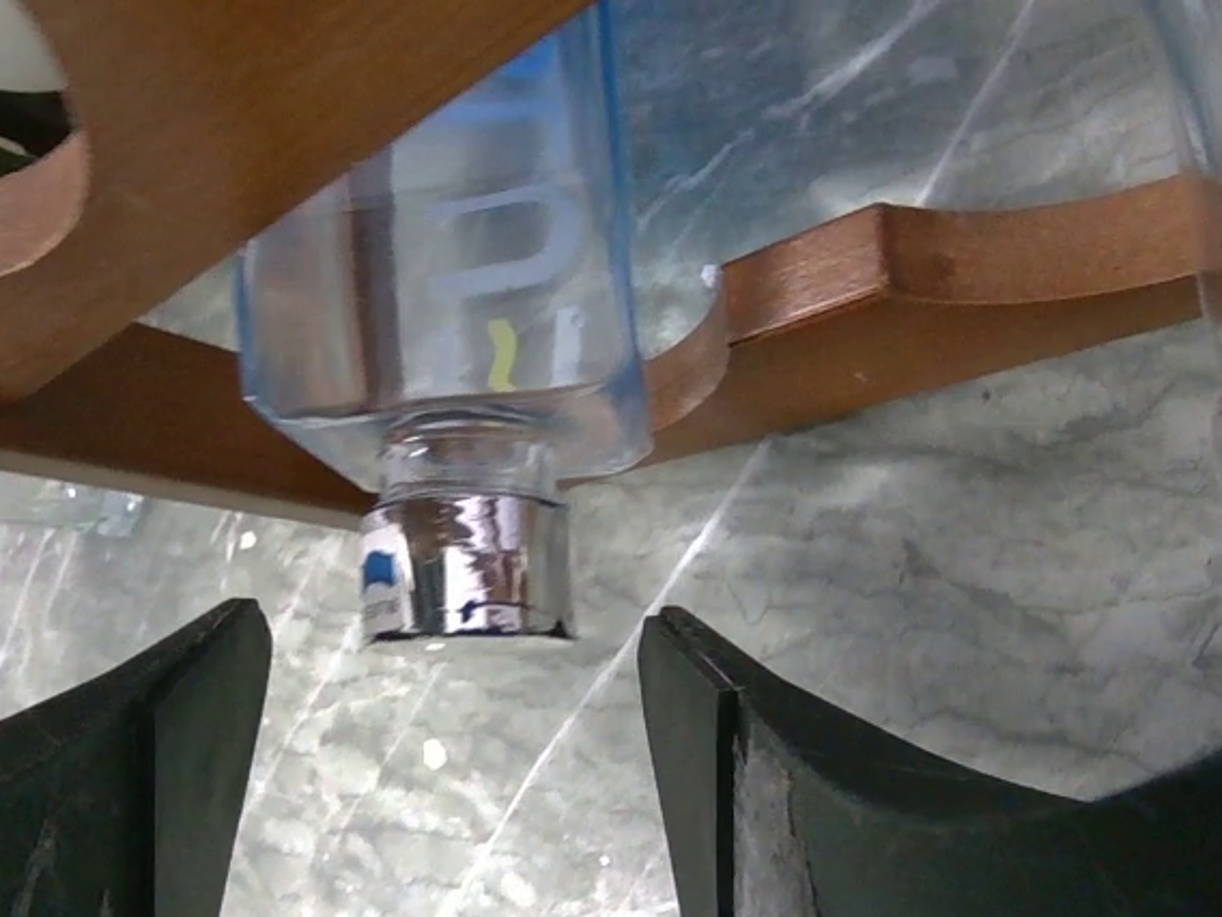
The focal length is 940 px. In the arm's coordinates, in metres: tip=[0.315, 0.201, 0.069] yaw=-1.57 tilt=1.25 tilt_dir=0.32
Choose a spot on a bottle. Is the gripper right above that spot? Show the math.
Bottle: pixel (435, 328)
Where the gripper would land: (452, 629)
Gap right in the image: about 0.016 m
Gap up in the image: about 0.039 m
Image right, in the arm's axes = (cos(yaw), sin(yaw)) = (cos(-1.57), sin(-1.57)) = (0.001, -1.000)
Image up, in the arm's axes = (-sin(yaw), cos(yaw)) = (1.000, 0.001)
Move = gap right * image right + gap up * image up = 0.016 * (0.001, -1.000) + 0.039 * (1.000, 0.001) = (0.039, -0.016) m
Target = tip + move = (0.315, 0.201) + (0.039, -0.016) = (0.354, 0.185) m
Length of the move = sqrt(0.039^2 + (-0.016)^2) = 0.042 m
Lined up (within 0.02 m)? 0.042 >= 0.02, so no
